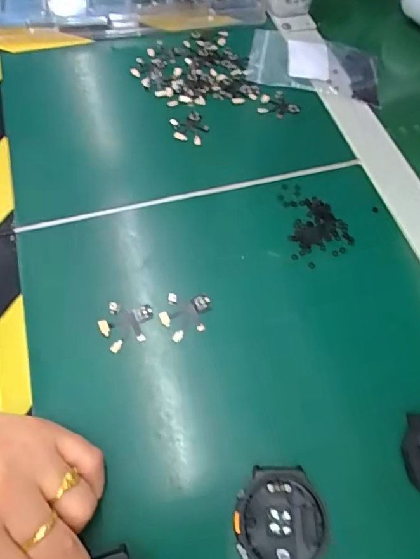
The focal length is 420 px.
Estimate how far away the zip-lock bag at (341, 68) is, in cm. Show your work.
Edge pixels: (249, 53), (377, 79)
Real span ≈ 13.0 cm
Span in the image = sqrt((377 - 249)^2 + (79 - 53)^2) = 131 px
Depth = focal length * real span / span in the image = 420 * 13.0 / 131 = 41.7 cm
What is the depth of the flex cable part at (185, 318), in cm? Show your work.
Edge pixels: (159, 312), (206, 312)
Real span ≈ 3.1 cm
Span in the image = 206 - 159 = 47 px
Depth = focal length * real span / span in the image = 420 * 3.1 / 47 = 27.7 cm
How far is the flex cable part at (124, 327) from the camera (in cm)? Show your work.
Edge pixels: (98, 320), (150, 320)
Real span ≈ 3.4 cm
Span in the image = 150 - 98 = 52 px
Depth = focal length * real span / span in the image = 420 * 3.4 / 52 = 27.5 cm
